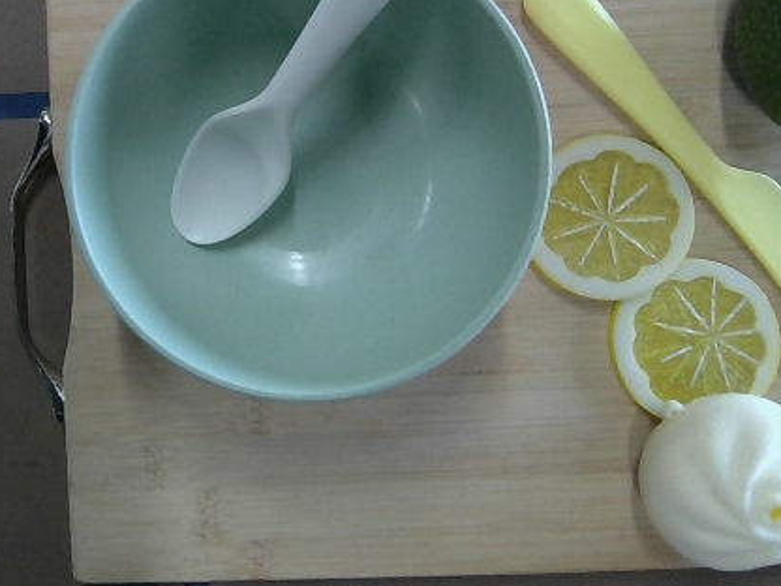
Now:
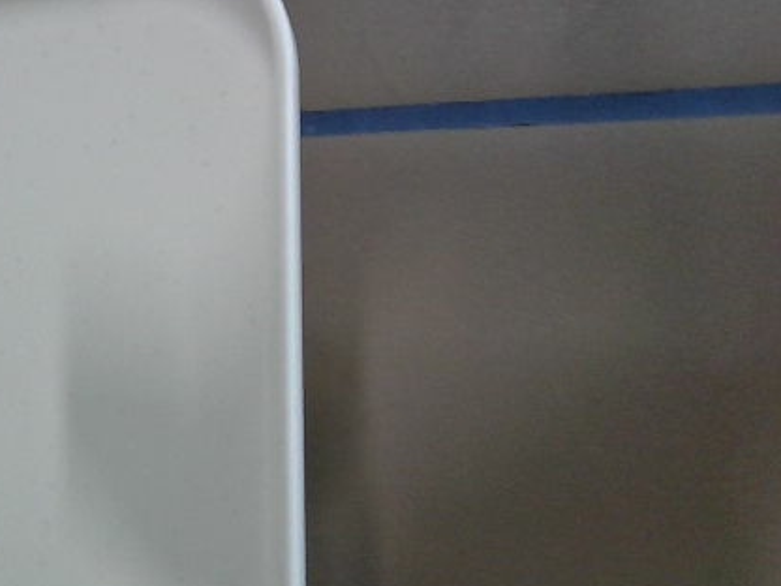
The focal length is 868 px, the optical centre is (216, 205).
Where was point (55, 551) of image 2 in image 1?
out of view
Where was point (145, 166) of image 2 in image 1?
out of view
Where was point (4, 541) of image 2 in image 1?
out of view
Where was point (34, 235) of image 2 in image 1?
out of view
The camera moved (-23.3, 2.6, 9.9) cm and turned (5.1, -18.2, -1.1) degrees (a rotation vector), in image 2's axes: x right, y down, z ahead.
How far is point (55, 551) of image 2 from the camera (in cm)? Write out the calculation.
Same point in image 1: out of view, so can't triangulate
Estimated depth ≈ 18.6 cm
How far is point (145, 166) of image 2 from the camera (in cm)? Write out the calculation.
Same point in image 1: out of view, so can't triangulate
Estimated depth ≈ 18.7 cm
